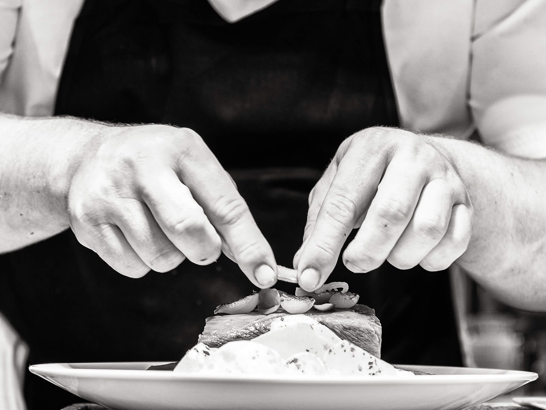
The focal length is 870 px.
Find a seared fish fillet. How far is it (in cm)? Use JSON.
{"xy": [334, 319], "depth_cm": 54.9}
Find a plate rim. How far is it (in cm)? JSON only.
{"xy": [322, 380], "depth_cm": 41.4}
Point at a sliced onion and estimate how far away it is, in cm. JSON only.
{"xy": [239, 305], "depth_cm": 58.0}
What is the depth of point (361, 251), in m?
0.52
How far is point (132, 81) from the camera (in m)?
0.78
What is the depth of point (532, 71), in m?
0.77
